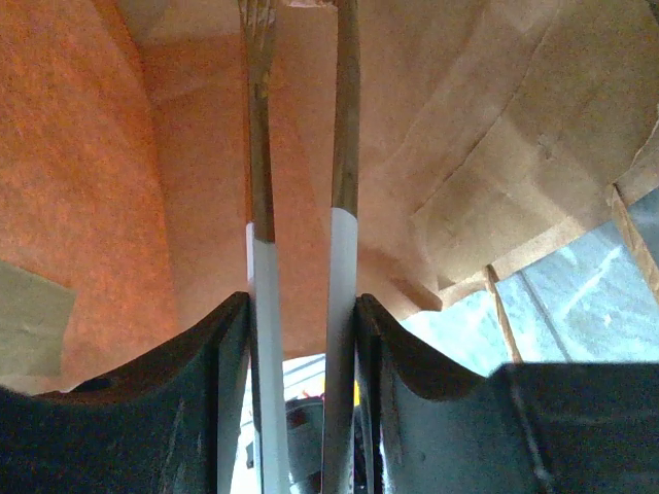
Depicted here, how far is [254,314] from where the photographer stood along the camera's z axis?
0.128 metres

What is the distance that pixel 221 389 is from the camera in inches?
3.79

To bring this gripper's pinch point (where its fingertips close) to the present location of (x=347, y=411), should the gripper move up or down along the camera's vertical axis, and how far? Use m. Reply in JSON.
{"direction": "down", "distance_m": 0.028}

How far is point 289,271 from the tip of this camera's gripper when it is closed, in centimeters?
10.1

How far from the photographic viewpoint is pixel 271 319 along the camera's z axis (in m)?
0.129

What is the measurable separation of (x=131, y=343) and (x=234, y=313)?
0.136 metres

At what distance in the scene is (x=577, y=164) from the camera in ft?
0.399

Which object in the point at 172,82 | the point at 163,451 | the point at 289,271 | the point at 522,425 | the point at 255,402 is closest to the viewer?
the point at 522,425

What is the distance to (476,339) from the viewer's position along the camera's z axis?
244mm

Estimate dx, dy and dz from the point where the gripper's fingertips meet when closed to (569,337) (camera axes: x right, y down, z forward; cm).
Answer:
(9.4, 1.4, 1.0)

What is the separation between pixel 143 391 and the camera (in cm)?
6.4

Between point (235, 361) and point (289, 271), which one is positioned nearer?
point (235, 361)

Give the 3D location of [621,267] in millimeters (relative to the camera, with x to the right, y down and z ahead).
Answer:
(80, 6, 123)

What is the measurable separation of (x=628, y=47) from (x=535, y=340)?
4.75 inches

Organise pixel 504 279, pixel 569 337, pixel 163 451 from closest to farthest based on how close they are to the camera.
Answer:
pixel 163 451 < pixel 569 337 < pixel 504 279

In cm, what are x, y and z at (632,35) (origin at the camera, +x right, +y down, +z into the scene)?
(6.3, -4.4, 9.3)

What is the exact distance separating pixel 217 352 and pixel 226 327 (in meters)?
0.014

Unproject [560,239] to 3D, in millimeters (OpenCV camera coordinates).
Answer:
(74, -2, 143)

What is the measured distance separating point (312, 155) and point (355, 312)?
15.2 cm

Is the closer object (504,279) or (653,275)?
(653,275)

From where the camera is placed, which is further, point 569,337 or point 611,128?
point 569,337

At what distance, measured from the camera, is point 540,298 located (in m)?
0.169

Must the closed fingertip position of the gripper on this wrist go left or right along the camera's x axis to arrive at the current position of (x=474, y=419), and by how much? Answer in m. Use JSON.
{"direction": "right", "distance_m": 0.021}

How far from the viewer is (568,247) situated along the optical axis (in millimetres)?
142

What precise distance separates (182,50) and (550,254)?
0.249 meters

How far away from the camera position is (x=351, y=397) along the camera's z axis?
126 mm
